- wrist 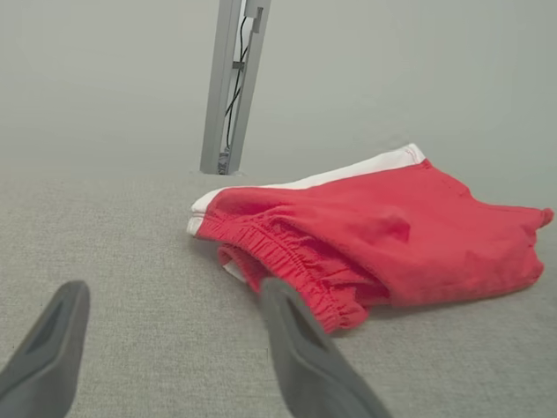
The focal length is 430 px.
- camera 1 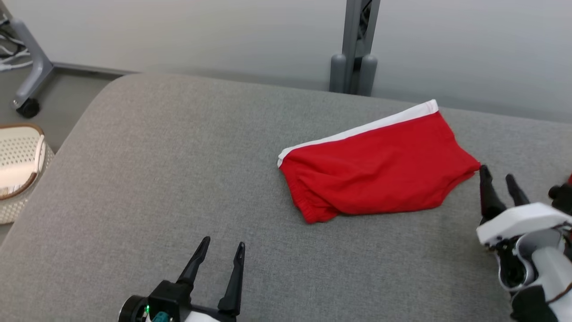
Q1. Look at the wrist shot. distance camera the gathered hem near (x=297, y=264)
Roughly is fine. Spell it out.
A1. twenty-four centimetres

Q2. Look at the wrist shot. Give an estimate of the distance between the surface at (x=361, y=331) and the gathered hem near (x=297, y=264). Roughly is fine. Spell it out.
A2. six centimetres

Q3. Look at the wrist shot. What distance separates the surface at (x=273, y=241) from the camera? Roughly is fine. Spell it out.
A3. twenty-five centimetres

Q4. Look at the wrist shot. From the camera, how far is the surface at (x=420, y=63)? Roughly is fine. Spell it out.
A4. seventy-seven centimetres

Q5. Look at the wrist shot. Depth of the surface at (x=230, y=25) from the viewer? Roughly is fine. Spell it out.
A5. sixty-seven centimetres

